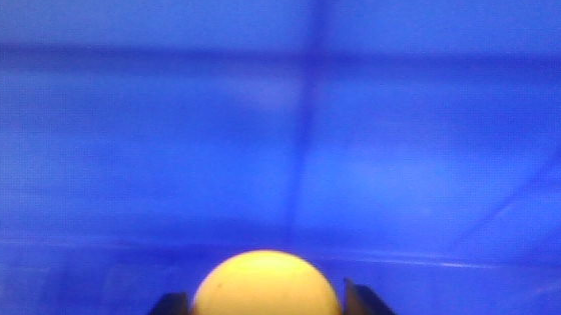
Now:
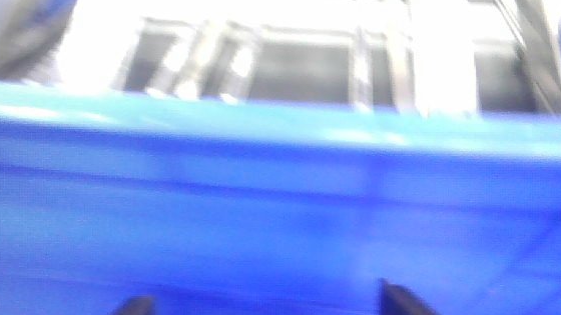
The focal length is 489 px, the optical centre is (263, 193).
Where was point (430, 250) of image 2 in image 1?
[412, 154]
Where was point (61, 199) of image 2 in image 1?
out of view
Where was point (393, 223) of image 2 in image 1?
[352, 107]
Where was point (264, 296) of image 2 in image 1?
[181, 244]
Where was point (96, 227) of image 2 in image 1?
out of view
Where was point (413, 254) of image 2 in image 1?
[385, 164]
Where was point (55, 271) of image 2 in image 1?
out of view
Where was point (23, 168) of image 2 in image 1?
out of view
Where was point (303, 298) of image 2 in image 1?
[232, 243]
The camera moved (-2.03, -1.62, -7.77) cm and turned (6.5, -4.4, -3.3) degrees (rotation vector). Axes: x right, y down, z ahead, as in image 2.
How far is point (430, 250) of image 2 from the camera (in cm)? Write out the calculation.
Match in image 1: (412, 154)
Lens distortion: small
With the camera's turn undone = (412, 154) rotated by (-6.5, 4.4, 3.3) degrees = (454, 219)
Shift in y = 219 - 250 = -31 px
Pixels from centre = 219 - 193 = 26 px
Depth = (focal length × move down - pixels from centre × move ahead) / shift = (489 × (-1.62) - 26 × (-7.77)) / (-31) = (-792.18 - (-202.02)) / (-31) = -590.16 / (-31) = 19.0 cm
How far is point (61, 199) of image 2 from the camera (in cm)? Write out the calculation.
Match in image 1: out of view, so can't triangulate
Estimated depth ≈ 20.4 cm
